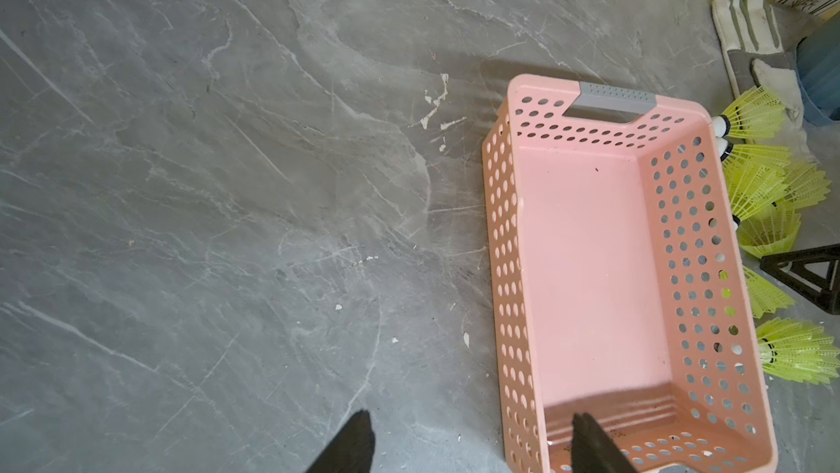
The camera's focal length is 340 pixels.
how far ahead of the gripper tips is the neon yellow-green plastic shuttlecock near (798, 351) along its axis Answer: 0.197 meters
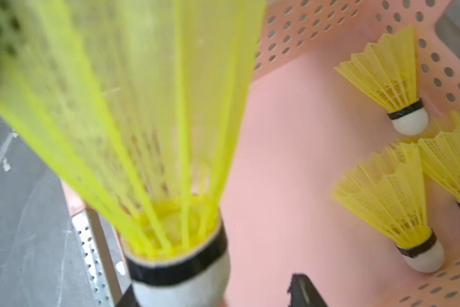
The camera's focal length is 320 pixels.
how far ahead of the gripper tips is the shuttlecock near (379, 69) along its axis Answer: 0.181 meters
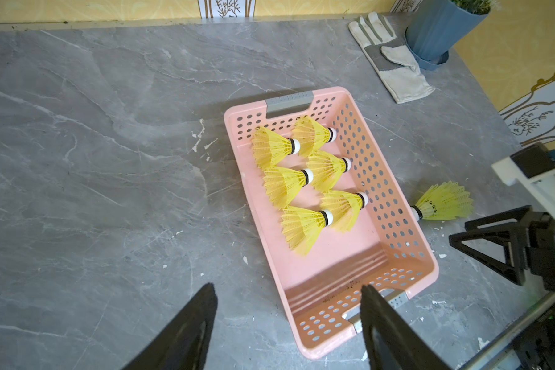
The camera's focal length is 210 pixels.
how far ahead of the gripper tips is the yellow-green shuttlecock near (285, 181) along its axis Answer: 0.199 meters
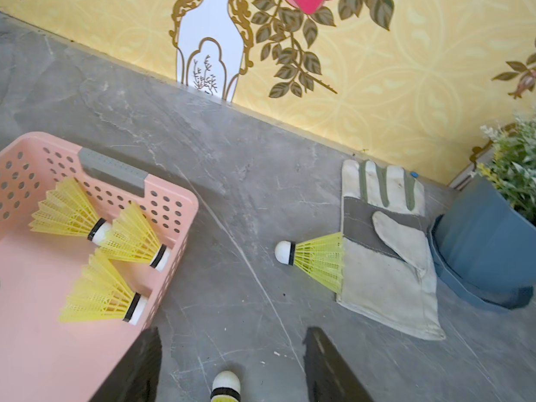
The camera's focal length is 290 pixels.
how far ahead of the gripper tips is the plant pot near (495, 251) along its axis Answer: 0.206 meters
